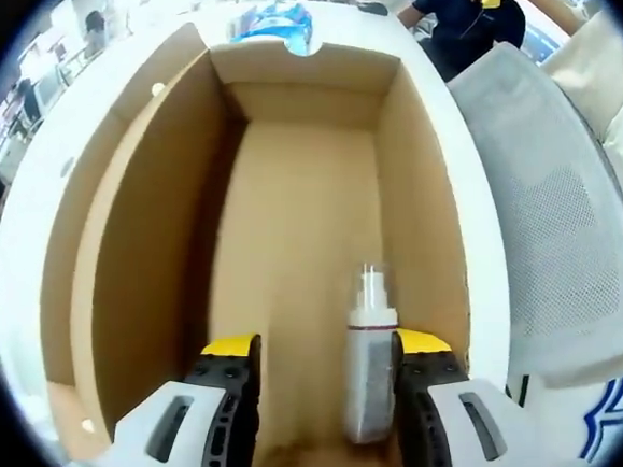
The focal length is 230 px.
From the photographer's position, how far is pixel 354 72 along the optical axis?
0.145m

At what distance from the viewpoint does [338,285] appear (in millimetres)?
155

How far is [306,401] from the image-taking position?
12.4 cm

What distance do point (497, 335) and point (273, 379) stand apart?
202 mm

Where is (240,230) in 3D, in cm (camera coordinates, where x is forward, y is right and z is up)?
(16.4, -5.3, 0.2)

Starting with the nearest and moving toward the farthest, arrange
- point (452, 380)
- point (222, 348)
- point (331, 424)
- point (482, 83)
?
point (452, 380), point (222, 348), point (331, 424), point (482, 83)

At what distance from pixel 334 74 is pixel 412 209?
123 mm

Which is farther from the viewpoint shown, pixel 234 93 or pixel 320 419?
pixel 234 93

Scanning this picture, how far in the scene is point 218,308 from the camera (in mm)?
144

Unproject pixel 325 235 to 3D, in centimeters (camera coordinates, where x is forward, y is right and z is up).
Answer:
(16.7, 1.0, -0.1)

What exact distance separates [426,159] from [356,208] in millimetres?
76

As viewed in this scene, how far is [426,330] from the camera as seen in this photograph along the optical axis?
0.324 ft

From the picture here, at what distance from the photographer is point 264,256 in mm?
159

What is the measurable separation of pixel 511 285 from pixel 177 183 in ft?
1.114

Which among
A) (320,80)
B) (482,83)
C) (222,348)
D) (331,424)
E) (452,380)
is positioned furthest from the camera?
(482,83)

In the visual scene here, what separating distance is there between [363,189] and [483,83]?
0.295m

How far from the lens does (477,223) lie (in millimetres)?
183

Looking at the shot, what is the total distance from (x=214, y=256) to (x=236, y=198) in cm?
4.9

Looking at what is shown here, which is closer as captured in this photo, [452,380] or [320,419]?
[452,380]

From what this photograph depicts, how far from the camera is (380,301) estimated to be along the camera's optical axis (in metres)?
0.127

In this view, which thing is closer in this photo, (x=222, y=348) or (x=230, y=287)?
(x=222, y=348)

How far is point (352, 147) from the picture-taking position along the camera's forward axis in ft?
0.650

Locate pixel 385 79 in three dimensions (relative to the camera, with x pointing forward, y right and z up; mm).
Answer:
(147, 58, 126)
